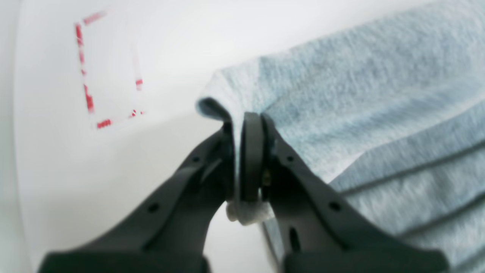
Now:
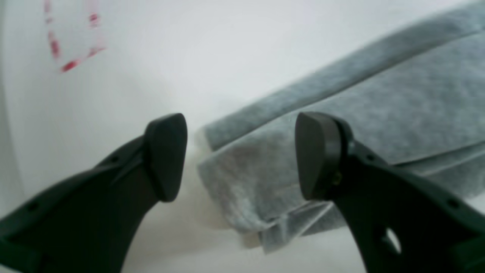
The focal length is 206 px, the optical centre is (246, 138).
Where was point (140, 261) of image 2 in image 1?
out of view
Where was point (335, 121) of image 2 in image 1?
on the gripper
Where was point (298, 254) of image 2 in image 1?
out of view
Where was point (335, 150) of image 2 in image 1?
moved
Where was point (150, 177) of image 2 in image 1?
on the gripper
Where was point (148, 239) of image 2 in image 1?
out of view
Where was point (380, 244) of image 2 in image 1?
on the gripper
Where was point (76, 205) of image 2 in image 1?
on the gripper
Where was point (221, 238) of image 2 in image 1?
out of view
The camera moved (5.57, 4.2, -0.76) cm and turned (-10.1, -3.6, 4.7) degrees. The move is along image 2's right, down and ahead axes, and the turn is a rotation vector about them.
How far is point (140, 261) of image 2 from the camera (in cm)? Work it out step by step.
Match in image 1: out of view, so can't triangulate
Depth ≈ 24.6 cm
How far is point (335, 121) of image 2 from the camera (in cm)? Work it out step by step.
Match in image 1: it moves with the camera, so can't triangulate
Depth ≈ 8.0 cm
